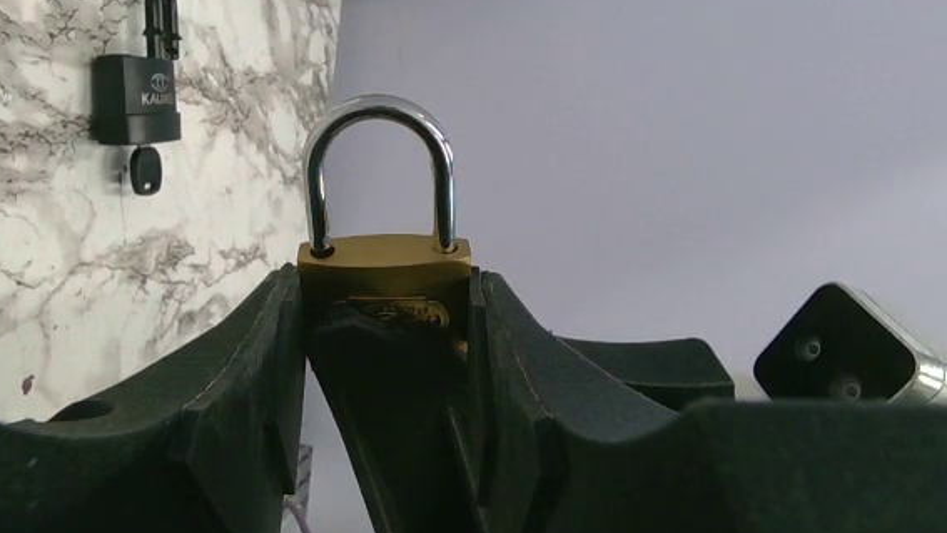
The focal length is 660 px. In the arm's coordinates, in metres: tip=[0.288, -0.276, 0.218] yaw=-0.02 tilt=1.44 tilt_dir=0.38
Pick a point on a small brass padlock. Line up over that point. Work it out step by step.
Small brass padlock: pixel (400, 278)
Spot straight below the gripper: left of the image
Error right in the image ~ -0.008 m (measured parallel to the ground, though from here the point appears right of the landing spot)
Error up in the image ~ 0.007 m
Image right, in the arm's axes = (cos(yaw), sin(yaw)) = (cos(-0.02), sin(-0.02)) = (1.000, -0.020)
Image up, in the arm's axes = (-sin(yaw), cos(yaw)) = (0.020, 1.000)
Move = error right * image right + error up * image up = -0.008 * (1.000, -0.020) + 0.007 * (0.020, 1.000) = (-0.008, 0.007) m
Goal = tip + move = (0.288, -0.276) + (-0.008, 0.007) = (0.280, -0.269) m
Distance to move = sqrt((-0.008)**2 + 0.007**2) = 0.011 m
Lined up already (within 0.02 m)? 0.011 < 0.02, so yes
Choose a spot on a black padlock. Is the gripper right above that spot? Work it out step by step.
Black padlock: pixel (136, 109)
Spot straight below the gripper: left of the image
Error right in the image ~ 0.188 m
Error up in the image ~ -0.032 m
Image right, in the arm's axes = (cos(yaw), sin(yaw)) = (cos(-0.02), sin(-0.02)) = (1.000, -0.020)
Image up, in the arm's axes = (-sin(yaw), cos(yaw)) = (0.020, 1.000)
Move = error right * image right + error up * image up = 0.188 * (1.000, -0.020) + (-0.032) * (0.020, 1.000) = (0.187, -0.036) m
Goal = tip + move = (0.288, -0.276) + (0.187, -0.036) = (0.475, -0.312) m
Distance to move = sqrt(0.187**2 + (-0.036)**2) = 0.190 m
Lined up (within 0.02 m)? 0.190 >= 0.02, so no
